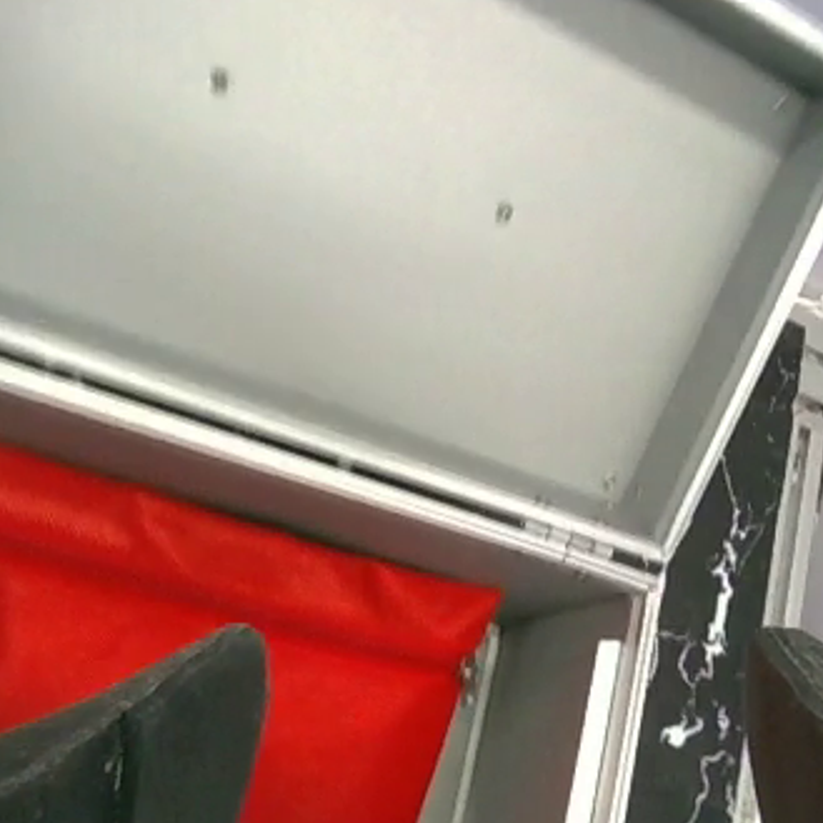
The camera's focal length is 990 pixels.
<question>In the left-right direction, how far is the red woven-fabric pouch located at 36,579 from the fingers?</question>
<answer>Looks like 0.147 m to the left.</answer>
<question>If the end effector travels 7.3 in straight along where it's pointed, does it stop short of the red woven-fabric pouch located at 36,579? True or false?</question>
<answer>False.</answer>
